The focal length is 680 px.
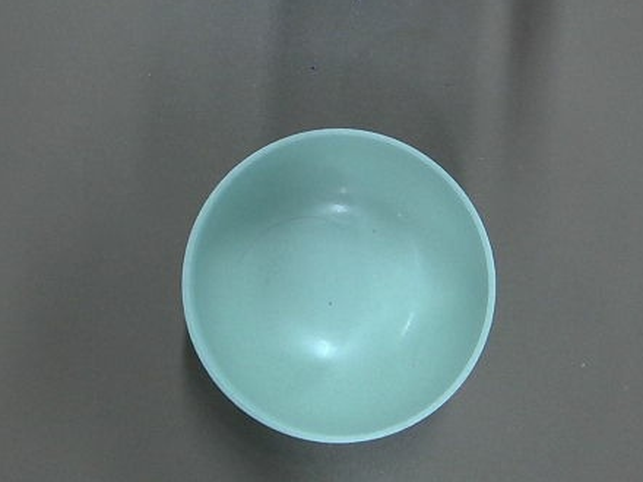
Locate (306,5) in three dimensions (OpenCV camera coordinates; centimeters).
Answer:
(-0.8, -12.4, 34.9)

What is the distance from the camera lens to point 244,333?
1.082 feet

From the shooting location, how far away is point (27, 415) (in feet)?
1.122

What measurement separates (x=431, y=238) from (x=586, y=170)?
9.7 centimetres

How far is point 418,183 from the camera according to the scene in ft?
1.008

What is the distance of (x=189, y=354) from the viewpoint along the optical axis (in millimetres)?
346

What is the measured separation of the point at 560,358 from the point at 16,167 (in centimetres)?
29.6

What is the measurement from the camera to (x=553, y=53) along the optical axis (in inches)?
13.89

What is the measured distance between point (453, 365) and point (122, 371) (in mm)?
165

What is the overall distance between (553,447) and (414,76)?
202 millimetres

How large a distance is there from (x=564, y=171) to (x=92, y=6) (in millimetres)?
261

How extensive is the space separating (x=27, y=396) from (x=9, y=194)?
0.103 metres

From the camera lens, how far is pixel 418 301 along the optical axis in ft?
1.102

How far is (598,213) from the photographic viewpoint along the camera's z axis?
353 mm

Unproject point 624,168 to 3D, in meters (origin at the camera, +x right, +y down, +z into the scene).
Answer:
(0.157, -0.038, 0.353)

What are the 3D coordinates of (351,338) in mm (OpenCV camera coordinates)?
(15, 49, 345)

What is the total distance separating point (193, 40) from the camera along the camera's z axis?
1.138 feet

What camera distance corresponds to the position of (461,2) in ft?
1.154
